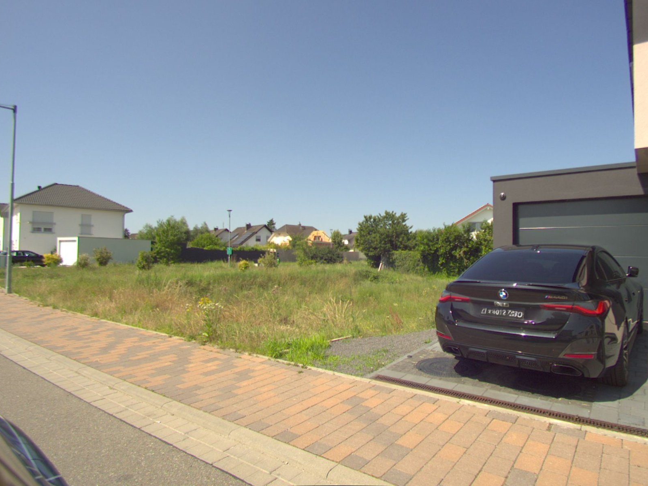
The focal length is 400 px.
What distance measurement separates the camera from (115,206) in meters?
44.9

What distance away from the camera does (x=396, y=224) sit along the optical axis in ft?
151

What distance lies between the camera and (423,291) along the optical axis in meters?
28.3

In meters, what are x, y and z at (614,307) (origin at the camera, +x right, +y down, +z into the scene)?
(2.71, 0.58, 3.65)

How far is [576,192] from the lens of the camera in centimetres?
747

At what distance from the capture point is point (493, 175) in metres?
8.45

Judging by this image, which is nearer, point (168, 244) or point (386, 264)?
point (168, 244)

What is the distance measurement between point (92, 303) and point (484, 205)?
163 ft

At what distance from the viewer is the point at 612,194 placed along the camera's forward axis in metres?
7.14

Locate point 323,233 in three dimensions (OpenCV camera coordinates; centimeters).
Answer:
(8, -189, 7886)

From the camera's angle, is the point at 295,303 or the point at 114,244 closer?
the point at 295,303

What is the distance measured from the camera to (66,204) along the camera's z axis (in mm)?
41280

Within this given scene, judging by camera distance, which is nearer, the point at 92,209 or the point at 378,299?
the point at 378,299

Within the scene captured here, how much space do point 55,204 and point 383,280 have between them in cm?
3263

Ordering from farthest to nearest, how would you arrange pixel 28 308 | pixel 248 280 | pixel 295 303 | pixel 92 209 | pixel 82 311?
pixel 92 209 > pixel 248 280 > pixel 295 303 > pixel 28 308 > pixel 82 311

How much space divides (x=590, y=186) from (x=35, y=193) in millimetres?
48050

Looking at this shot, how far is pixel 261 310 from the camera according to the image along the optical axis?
18119 millimetres

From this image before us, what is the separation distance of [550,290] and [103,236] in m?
47.1

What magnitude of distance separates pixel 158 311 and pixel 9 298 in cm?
715

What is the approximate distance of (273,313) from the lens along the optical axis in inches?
662

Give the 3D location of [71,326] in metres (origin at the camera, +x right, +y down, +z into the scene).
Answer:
(-4.92, 1.59, 8.13)

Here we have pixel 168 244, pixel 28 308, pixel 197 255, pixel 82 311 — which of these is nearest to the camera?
pixel 82 311

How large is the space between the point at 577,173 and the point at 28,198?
152 ft
